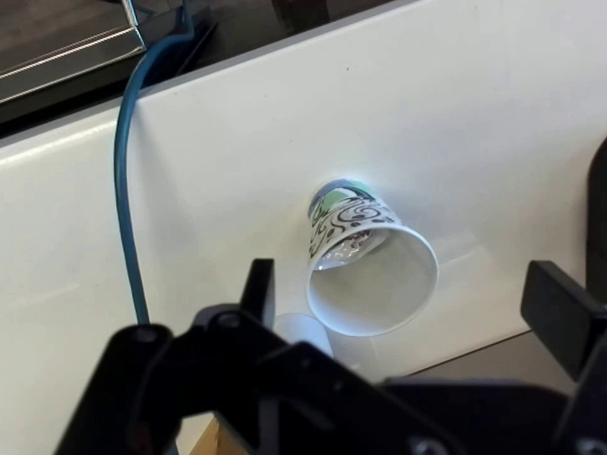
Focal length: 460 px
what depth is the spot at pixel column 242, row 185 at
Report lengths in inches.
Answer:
The depth is 14.9 in.
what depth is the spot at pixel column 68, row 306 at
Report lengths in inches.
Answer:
The depth is 16.5 in.
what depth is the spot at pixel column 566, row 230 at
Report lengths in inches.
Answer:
The depth is 17.2 in.
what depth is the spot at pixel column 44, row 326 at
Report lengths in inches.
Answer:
The depth is 16.8 in.
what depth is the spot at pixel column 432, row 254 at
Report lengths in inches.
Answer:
The depth is 11.6 in.
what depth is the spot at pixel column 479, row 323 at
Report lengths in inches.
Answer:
The depth is 19.1 in.
